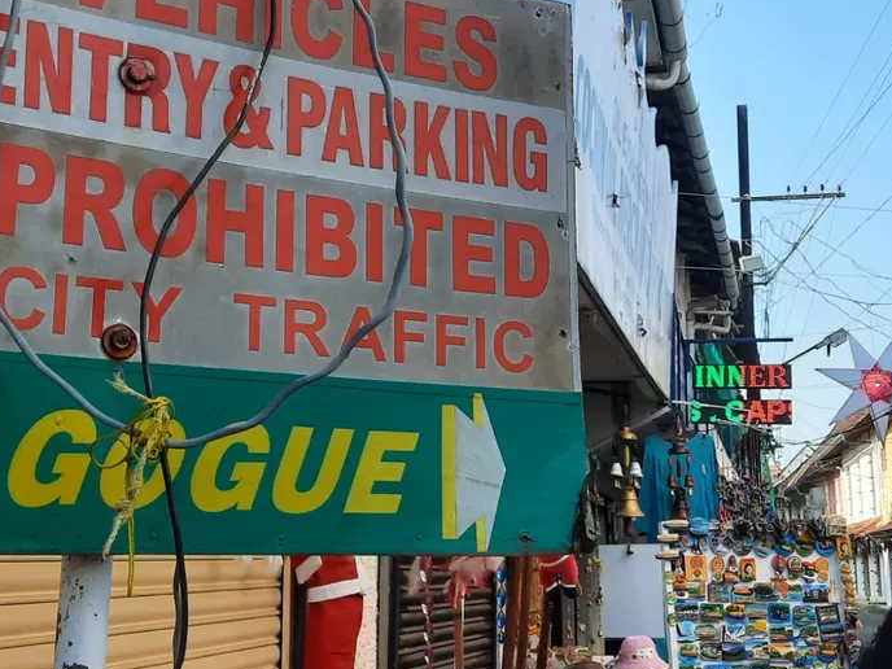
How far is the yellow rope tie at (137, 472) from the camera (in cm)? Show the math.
Opposite edges: (148, 396), (128, 594)
True size ≈ 27.7 cm
Apparent size = √((148 - 128)² + (594 - 396)²) = 199 px
Focal length ≈ 1120 px
Distance = focal length · true size / apparent size = 1120 · 27.7 / 199 = 155.9 cm
